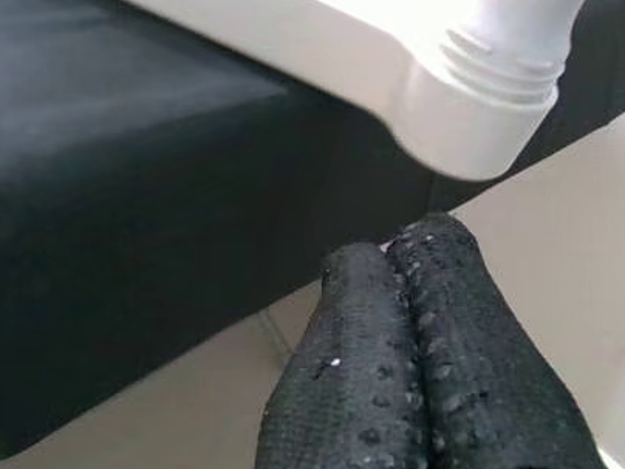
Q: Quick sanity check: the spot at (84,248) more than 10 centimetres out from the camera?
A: yes
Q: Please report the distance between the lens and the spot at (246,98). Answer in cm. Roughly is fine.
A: Around 26 centimetres.
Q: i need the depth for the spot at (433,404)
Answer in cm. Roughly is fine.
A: It's 6 centimetres away.
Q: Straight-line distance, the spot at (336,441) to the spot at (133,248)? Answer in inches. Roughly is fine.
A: roughly 7 inches
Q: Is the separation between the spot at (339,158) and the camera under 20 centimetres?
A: no
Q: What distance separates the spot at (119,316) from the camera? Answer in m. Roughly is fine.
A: About 0.23 metres.
